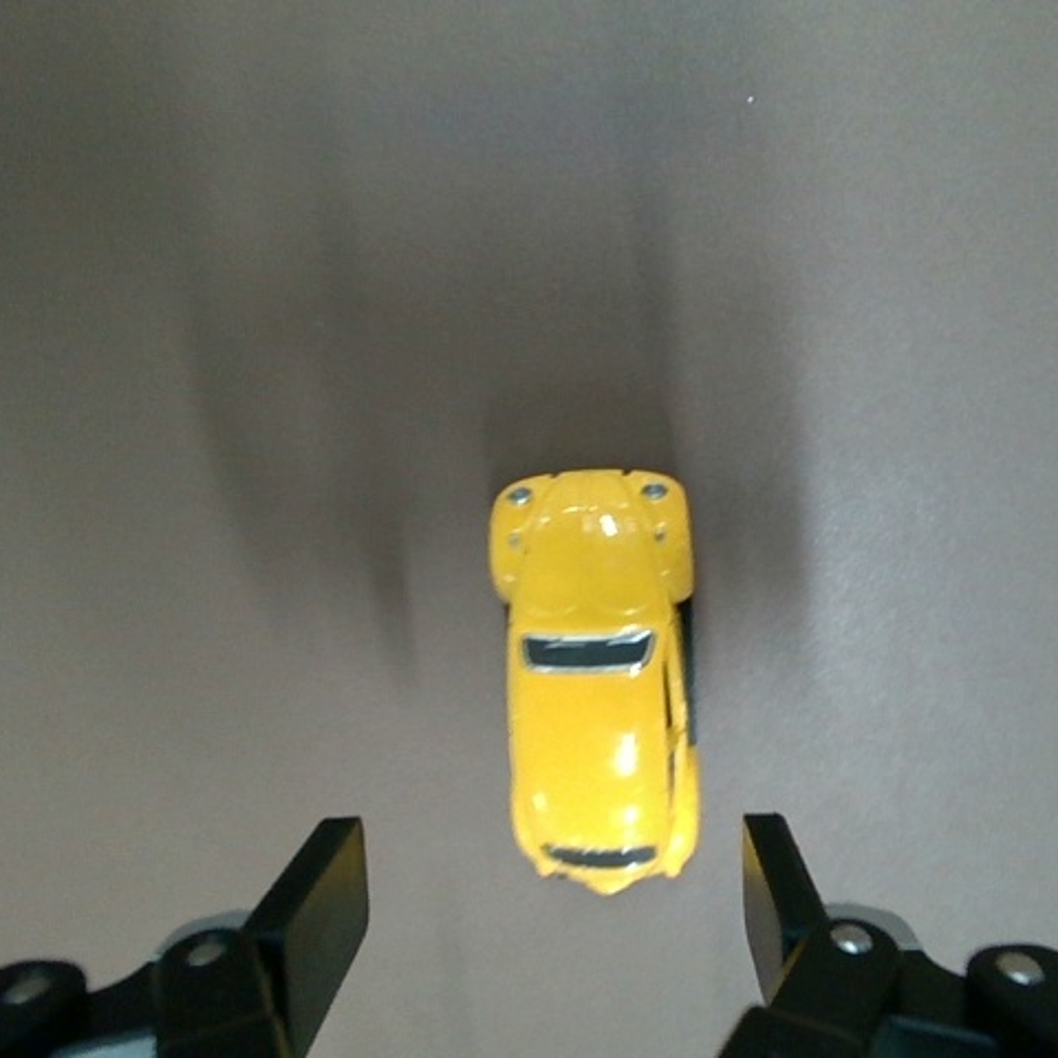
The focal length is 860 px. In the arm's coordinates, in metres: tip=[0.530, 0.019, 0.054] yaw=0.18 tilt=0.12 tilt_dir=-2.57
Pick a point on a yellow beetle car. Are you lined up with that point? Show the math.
Yellow beetle car: pixel (589, 545)
Spot straight below the gripper: (564, 814)
Offset right in the picture ≈ 0.005 m
Offset up in the picture ≈ 0.055 m
Picture right, in the arm's axes = (cos(yaw), sin(yaw)) = (cos(0.18), sin(0.18)) = (0.984, 0.179)
Picture up, in the arm's axes = (-sin(yaw), cos(yaw)) = (-0.179, 0.984)
Move = offset right × picture right + offset up × picture up = 0.005 × (0.984, 0.179) + 0.055 × (-0.179, 0.984) = (-0.005, 0.055) m
Goal = tip + move = (0.530, 0.019) + (-0.005, 0.055) = (0.525, 0.074) m
Length of the move = √((-0.005)² + 0.055²) = 0.055 m
Lined up (within 0.02 m)? 0.055 ≥ 0.02, so no
